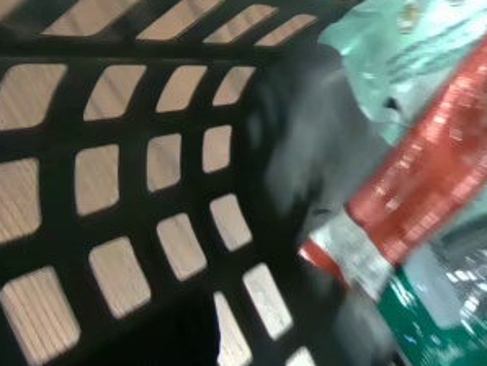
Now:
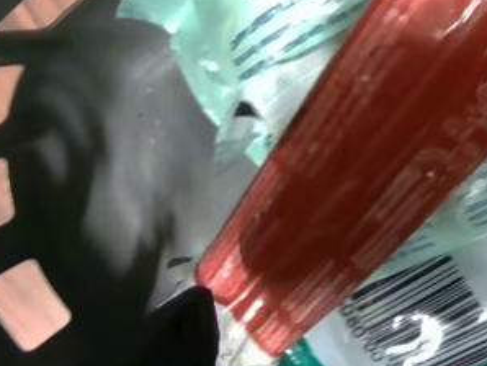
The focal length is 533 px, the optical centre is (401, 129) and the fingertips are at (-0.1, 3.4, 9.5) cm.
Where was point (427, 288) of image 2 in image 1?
out of view
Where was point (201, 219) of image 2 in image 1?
[341, 182]
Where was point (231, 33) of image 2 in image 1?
[387, 56]
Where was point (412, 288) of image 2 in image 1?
[481, 232]
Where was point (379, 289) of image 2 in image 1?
[459, 233]
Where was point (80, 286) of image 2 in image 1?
[258, 217]
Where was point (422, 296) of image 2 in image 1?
out of view
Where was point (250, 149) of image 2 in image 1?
[385, 132]
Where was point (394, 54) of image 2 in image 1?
out of view
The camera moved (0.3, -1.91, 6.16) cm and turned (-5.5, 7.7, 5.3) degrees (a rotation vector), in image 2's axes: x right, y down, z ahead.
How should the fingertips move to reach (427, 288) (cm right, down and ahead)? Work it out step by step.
Match in image 1: out of view, so can't triangulate
Estimated depth ≈ 11.5 cm
Right of the camera = (x − centre x) × depth / focal length = (427 − 401) × 11.5 / 533 = 0.6 cm
Down from the camera = (y − centre y) × depth / focal length = (288 − 129) × 11.5 / 533 = 3.4 cm
Offset = (right, down, depth) − fingertips = (0.6, 3.4, 11.5) − (-0.1, 3.4, 9.5) = (0.7, 0.0, 2.0) cm
Would closing now pinch that exact spot? no
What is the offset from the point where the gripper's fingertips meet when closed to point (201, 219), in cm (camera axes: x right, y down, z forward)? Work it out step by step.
Match in image 1: (341, 182)
Lens distortion: small
Corrected for the turn = (341, 182) rotated by (5.5, -7.7, -5.3) degrees = (270, 140)
Disparity in y = 140 − 219 = -79 px
Pixels from centre = 140 − 129 = 11 px
Depth = (focal length × move down − pixels from centre × move ahead) / disparity = (533 × (-1.91) − 11 × 6.16) / (-79) = (-1018.03 − 67.76) / (-79) = -1085.79 / (-79) = 13.7 cm
Right of the camera = (x − centre x) × depth / focal length = (201 − 401) × 13.7 / 533 = -5.1 cm
Down from the camera = (y − centre y) × depth / focal length = (219 − 129) × 13.7 / 533 = 2.3 cm
Offset = (right, down, depth) − fingertips = (-5.1, 2.3, 13.7) − (-0.1, 3.4, 9.5) = (-5.0, -1.1, 4.2) cm
Would closing now pinch that exact spot? no
